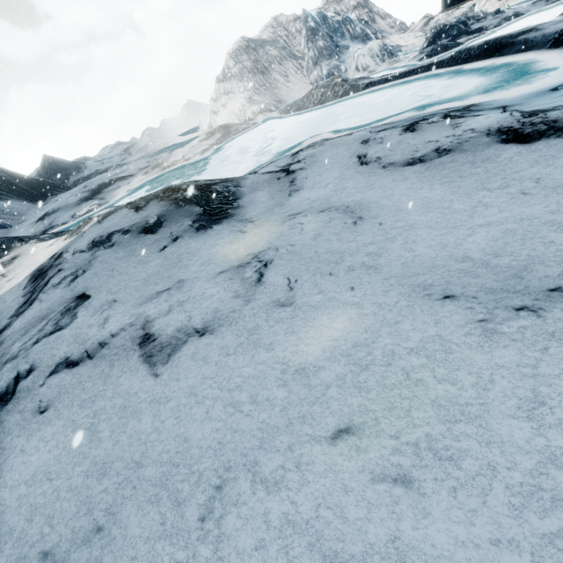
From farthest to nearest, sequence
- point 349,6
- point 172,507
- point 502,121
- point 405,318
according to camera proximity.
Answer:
point 349,6 > point 502,121 > point 405,318 > point 172,507

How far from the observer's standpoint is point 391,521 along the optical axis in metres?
1.36

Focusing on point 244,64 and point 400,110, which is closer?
point 400,110

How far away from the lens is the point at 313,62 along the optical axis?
75.1 ft

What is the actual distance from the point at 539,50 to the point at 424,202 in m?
8.79

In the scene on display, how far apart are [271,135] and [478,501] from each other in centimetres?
1579

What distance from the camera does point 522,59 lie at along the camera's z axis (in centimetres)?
812

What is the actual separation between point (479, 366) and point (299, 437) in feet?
4.07

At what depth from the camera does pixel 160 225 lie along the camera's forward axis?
582 centimetres

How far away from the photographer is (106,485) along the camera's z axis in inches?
82.1

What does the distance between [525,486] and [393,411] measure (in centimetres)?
64

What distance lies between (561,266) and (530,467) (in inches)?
65.4

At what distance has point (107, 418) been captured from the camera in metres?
2.61

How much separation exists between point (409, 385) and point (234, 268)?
2549 millimetres

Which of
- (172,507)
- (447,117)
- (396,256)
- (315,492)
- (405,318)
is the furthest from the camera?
(447,117)

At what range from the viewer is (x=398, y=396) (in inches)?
71.6

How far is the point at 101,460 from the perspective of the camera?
228 centimetres

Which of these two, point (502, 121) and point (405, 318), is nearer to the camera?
point (405, 318)

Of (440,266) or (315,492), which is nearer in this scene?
(315,492)

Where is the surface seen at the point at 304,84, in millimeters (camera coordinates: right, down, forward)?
(1906, -16075, 23016)

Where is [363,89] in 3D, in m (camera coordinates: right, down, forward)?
(3.89, -9.10, 13.33)

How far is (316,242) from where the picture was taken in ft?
12.0

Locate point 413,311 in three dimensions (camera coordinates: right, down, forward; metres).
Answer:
(1.09, 0.25, 2.31)
